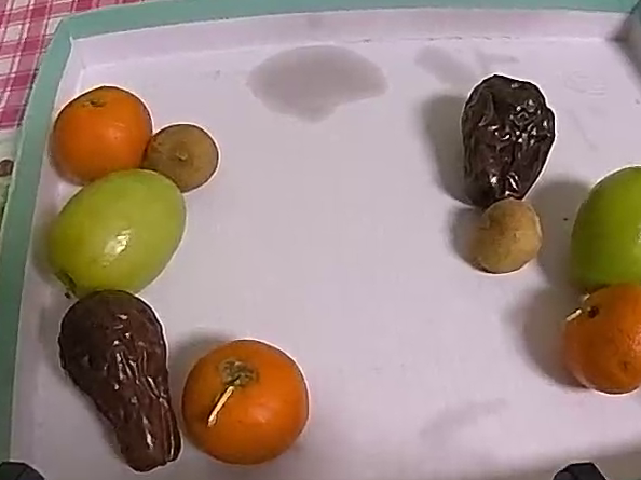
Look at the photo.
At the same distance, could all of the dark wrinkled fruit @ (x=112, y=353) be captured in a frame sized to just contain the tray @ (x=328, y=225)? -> yes
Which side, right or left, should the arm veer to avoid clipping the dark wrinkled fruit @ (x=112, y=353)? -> right
